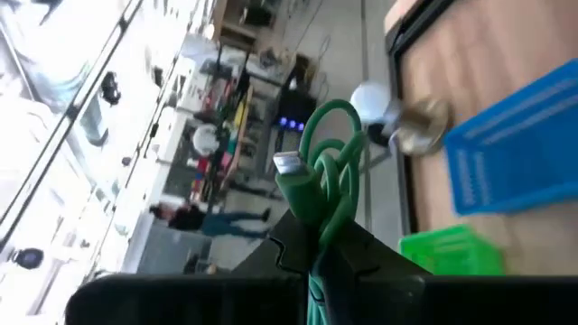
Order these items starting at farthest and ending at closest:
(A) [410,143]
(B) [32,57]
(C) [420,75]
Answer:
(B) [32,57] > (C) [420,75] > (A) [410,143]

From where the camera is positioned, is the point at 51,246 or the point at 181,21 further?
the point at 181,21

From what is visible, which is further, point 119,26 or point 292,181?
point 119,26

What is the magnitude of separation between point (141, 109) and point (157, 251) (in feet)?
5.947

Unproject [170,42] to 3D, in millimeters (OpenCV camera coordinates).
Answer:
(-1600, -1619, 3841)

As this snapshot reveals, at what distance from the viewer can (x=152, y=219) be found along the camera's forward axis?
3434 millimetres

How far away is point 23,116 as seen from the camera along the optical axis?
8.624 ft

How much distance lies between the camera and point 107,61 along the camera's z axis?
3.152m

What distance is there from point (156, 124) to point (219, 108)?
0.884 metres

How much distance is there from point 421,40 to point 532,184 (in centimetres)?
41.6

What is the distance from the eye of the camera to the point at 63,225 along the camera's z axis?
3222mm

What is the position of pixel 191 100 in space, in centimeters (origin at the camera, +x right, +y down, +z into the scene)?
(-126.4, -81.5, 367.9)

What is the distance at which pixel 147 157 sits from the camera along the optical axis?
3755 millimetres

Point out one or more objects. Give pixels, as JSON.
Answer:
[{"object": "coiled green USB cable", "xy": [327, 162]}]

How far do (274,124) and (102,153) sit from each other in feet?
6.817

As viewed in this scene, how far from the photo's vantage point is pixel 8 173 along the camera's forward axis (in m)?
2.622

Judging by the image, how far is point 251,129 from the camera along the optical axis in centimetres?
362.7

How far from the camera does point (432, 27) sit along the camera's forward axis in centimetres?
59.6
